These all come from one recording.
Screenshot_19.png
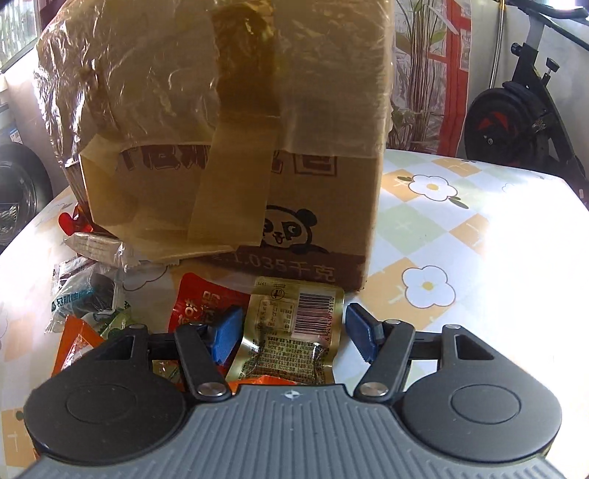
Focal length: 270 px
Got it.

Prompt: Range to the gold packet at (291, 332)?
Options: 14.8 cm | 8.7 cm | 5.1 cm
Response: 14.8 cm

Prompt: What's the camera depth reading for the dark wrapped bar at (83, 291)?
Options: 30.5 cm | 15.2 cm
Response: 15.2 cm

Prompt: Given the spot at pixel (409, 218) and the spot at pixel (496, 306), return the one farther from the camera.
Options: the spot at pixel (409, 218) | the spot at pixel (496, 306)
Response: the spot at pixel (409, 218)

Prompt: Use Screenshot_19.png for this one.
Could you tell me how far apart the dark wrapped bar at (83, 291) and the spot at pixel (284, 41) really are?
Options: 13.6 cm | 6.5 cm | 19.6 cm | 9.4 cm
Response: 19.6 cm

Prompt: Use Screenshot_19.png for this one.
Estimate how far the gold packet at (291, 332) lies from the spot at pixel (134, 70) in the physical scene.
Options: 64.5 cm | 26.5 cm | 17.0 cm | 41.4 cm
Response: 17.0 cm

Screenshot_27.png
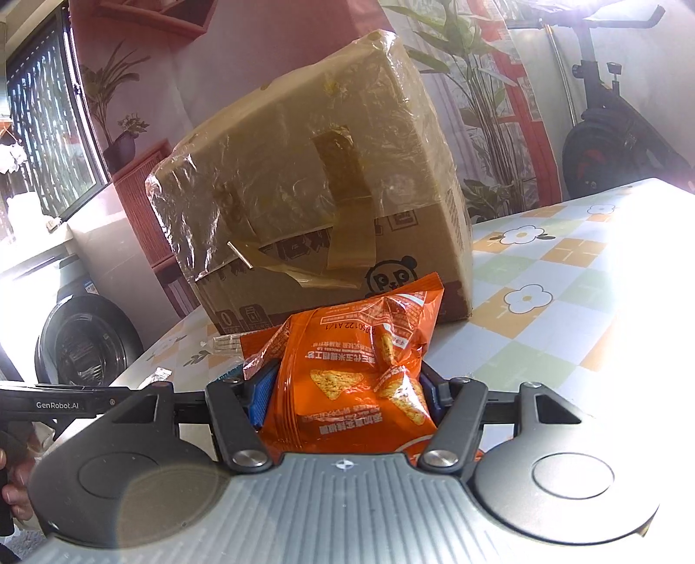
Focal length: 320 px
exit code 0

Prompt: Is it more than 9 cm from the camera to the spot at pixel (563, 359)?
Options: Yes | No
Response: Yes

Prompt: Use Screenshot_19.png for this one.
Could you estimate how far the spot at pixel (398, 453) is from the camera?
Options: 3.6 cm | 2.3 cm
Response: 3.6 cm

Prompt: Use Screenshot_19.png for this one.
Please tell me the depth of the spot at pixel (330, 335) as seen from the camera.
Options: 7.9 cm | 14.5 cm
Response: 14.5 cm

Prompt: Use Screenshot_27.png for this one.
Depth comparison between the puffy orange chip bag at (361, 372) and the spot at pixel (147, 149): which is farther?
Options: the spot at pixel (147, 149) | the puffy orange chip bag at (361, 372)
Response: the spot at pixel (147, 149)

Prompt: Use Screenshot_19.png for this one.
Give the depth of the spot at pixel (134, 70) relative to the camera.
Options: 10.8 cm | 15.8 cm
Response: 10.8 cm

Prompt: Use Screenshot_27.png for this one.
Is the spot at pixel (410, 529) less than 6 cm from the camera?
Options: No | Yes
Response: Yes

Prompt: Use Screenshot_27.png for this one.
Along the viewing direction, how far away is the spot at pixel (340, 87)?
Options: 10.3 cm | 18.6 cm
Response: 18.6 cm

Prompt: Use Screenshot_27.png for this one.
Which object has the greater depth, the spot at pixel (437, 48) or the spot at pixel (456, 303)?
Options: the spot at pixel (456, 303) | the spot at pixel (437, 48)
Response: the spot at pixel (437, 48)

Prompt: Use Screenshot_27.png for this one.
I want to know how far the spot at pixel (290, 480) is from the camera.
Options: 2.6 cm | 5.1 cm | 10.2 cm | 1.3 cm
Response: 5.1 cm

